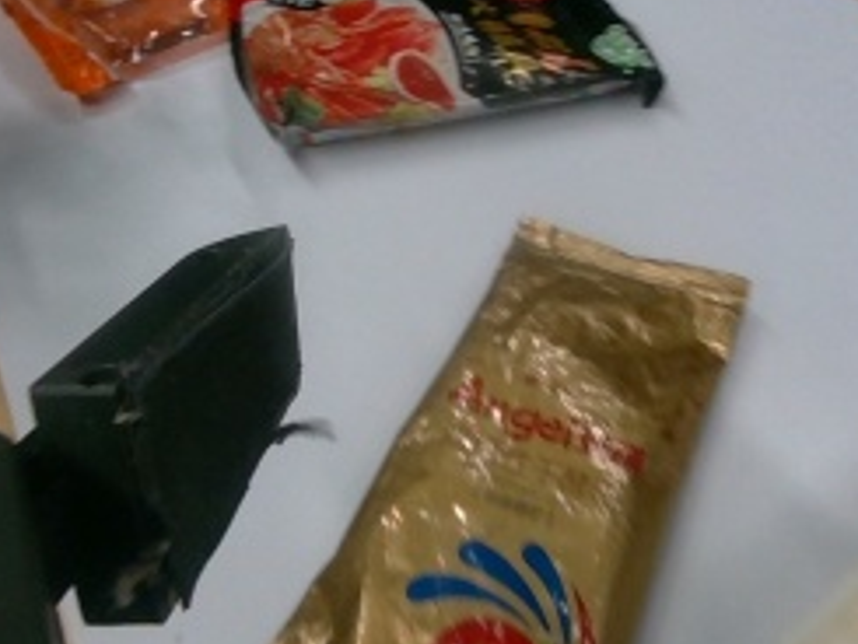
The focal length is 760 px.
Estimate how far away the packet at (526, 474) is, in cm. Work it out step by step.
Physical size: about 8.6 cm
Endpoints: (405, 432), (666, 524)
Apparent size = sqrt((666 - 405)^2 + (524 - 432)^2) = 277 px
Distance from the camera = focal length * physical size / apparent size = 760 * 8.6 / 277 = 23.6 cm
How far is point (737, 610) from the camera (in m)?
0.228
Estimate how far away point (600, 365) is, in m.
0.260
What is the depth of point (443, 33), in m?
0.385
